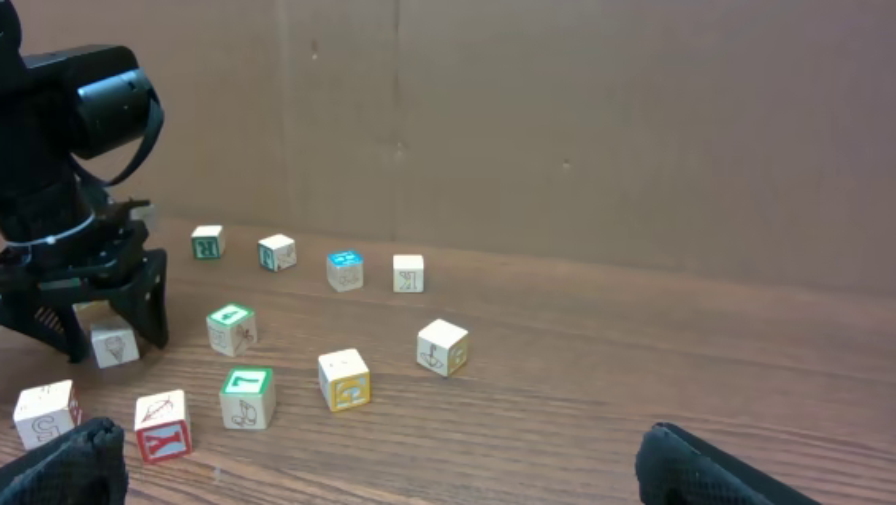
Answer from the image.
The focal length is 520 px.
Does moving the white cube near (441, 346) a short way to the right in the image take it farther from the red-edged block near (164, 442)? yes
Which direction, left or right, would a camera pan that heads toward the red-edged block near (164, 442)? left
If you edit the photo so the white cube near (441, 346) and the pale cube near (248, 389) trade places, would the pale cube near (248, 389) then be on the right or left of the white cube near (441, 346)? right
